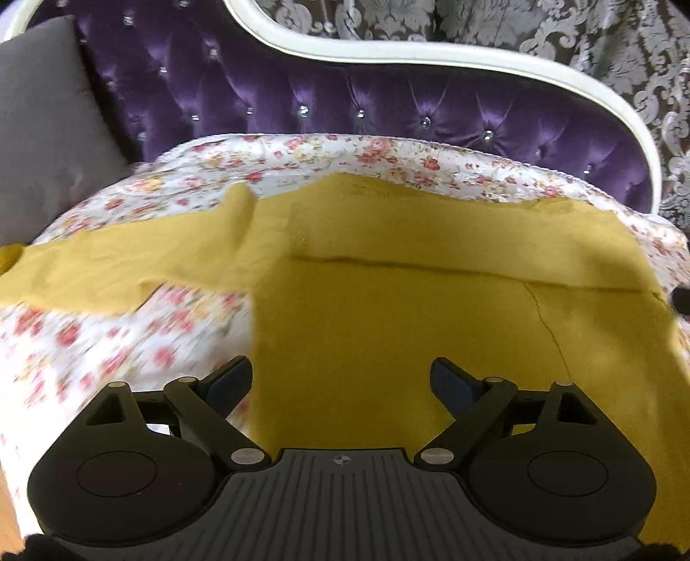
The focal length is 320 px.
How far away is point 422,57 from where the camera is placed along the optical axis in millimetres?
390

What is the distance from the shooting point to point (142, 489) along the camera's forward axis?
0.04m

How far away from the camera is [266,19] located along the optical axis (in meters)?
0.40

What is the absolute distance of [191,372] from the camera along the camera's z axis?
0.574 feet

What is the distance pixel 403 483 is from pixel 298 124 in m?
0.53

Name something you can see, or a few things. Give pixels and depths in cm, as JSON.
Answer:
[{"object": "purple tufted sofa", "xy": [345, 104], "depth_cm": 44.4}]

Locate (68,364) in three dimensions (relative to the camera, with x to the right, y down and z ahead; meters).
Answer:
(-0.211, 0.059, 0.177)

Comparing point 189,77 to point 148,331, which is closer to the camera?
point 148,331

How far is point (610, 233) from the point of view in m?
0.29

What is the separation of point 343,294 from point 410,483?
0.17 m

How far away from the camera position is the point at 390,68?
1.322 feet

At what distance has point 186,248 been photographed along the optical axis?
0.795 ft

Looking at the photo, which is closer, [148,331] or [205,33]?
[148,331]

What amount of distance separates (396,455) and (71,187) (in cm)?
49.6

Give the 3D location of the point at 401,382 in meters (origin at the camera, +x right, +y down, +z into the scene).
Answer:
(0.034, 0.054, 0.176)

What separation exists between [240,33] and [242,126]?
0.18 metres

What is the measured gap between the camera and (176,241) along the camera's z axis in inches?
10.24

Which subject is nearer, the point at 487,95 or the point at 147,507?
the point at 147,507
